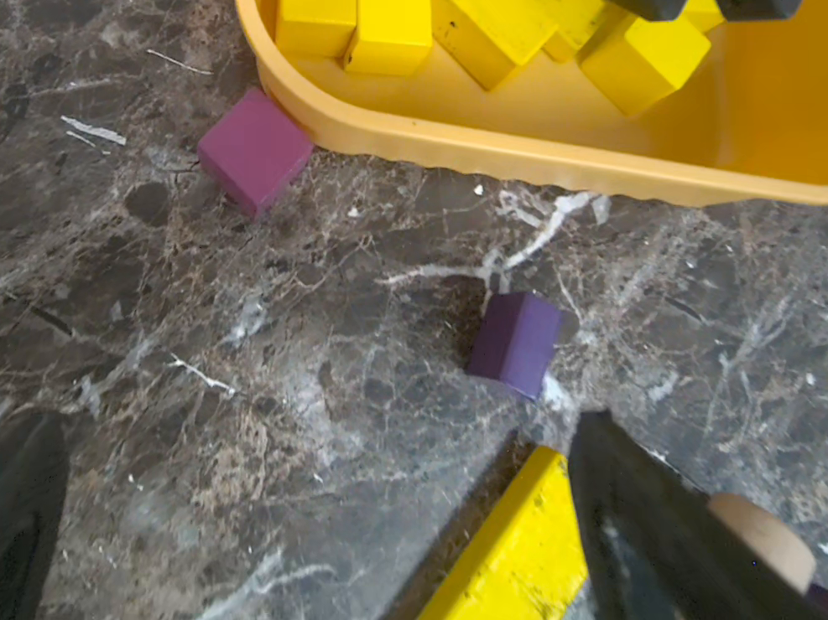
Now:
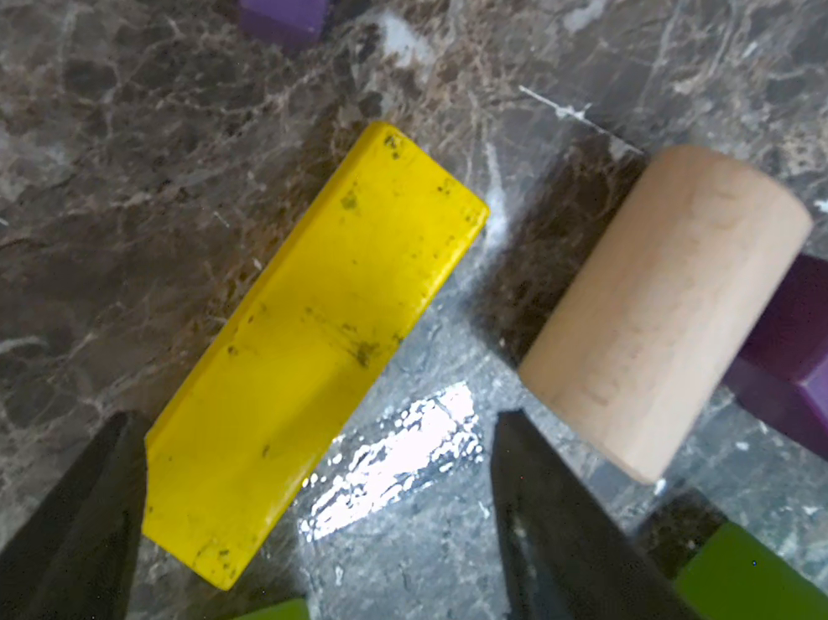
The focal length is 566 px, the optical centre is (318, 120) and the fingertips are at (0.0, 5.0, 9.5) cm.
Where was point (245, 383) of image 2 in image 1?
out of view
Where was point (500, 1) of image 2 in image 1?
[611, 375]
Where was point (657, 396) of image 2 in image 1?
out of view
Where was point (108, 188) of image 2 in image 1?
[382, 465]
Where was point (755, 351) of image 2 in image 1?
out of view
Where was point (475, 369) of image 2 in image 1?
out of view
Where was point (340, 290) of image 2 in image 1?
[532, 562]
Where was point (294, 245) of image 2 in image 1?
[505, 526]
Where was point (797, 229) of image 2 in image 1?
[808, 564]
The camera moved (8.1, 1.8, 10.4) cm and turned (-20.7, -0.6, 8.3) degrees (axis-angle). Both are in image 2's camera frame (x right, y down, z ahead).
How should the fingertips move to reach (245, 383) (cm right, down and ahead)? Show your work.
Same point in image 1: out of view, so can't triangulate
Estimated depth ≈ 11.2 cm
Right of the camera ≈ -1.4 cm
Down from the camera ≈ 4.9 cm
Offset = (right, down, depth) - fingertips = (-1.4, 4.9, 11.2) - (0.0, 5.0, 9.5) = (-1.4, -0.1, 1.7) cm
Between the fingers? no
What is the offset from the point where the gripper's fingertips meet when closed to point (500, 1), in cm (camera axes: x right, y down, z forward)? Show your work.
Same point in image 1: (611, 375)
Lens distortion: small, but non-square pixels can throw off triangulation
Estimated depth ≈ 13.2 cm
Right of the camera ≈ 4.3 cm
Down from the camera ≈ -2.6 cm
Offset = (right, down, depth) - fingertips = (4.3, -2.6, 13.2) - (0.0, 5.0, 9.5) = (4.3, -7.6, 3.7) cm
Between the fingers? no
